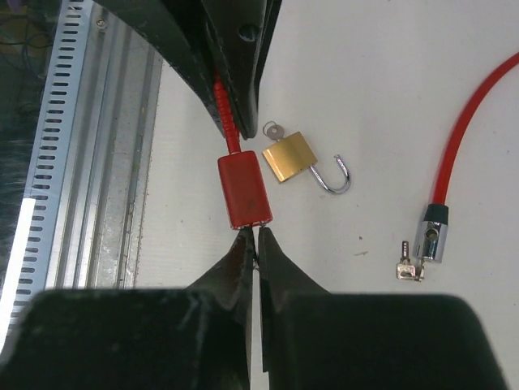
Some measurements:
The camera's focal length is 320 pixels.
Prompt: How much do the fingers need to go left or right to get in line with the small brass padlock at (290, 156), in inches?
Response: 1.3 to the right

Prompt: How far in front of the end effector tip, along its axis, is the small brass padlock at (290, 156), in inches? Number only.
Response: 6.5

